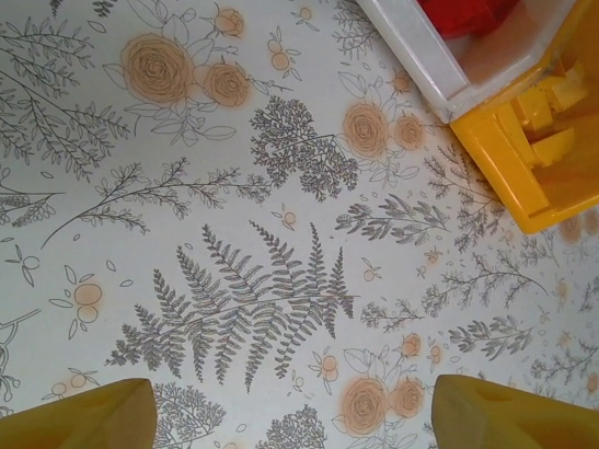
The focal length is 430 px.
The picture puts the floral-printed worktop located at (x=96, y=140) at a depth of 22.2 centimetres.
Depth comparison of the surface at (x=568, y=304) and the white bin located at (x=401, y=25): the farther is the surface at (x=568, y=304).
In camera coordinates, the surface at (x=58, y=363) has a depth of 20.4 centimetres.
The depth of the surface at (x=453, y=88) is 30.2 centimetres.
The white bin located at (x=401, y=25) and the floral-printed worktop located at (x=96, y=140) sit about 20.4 centimetres from each other.
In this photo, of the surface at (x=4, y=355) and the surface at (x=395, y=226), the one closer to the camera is the surface at (x=4, y=355).
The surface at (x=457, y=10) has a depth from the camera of 29.9 centimetres.
